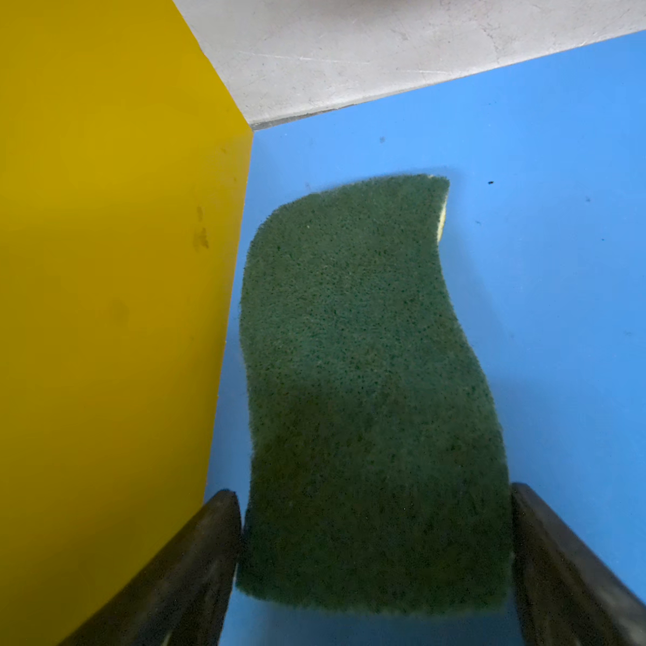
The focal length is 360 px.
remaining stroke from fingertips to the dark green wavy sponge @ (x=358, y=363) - 2.5 cm
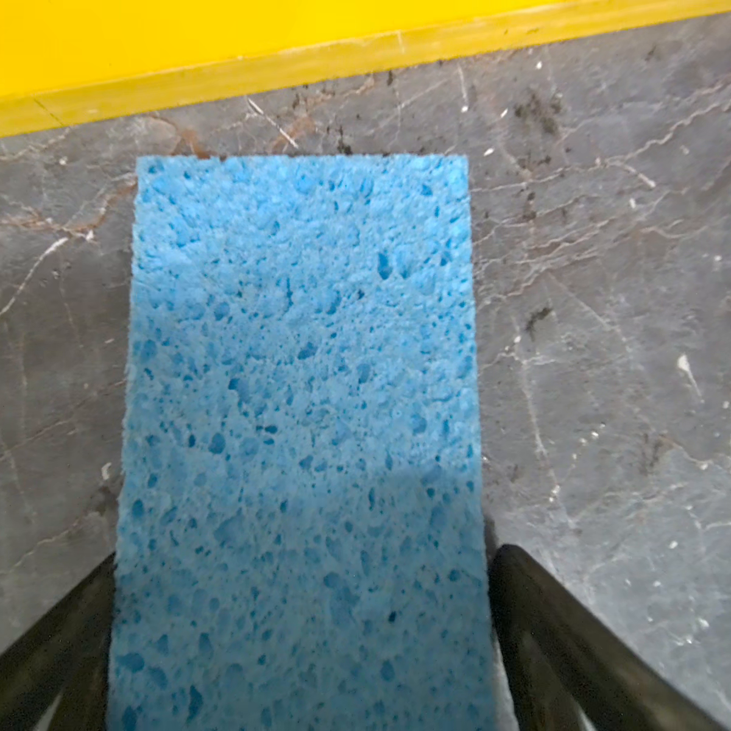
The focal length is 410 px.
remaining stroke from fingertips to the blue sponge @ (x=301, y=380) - 1.2 cm
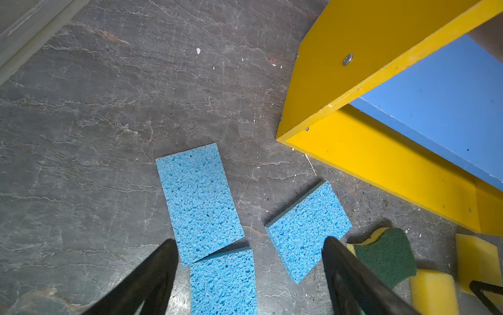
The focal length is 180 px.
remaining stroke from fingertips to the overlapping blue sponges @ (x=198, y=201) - 10.2 cm
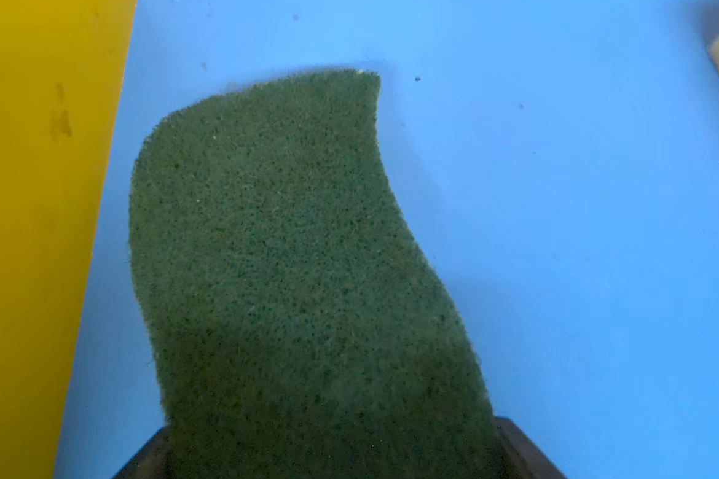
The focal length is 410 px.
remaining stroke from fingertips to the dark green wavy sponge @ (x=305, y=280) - 1.7 cm
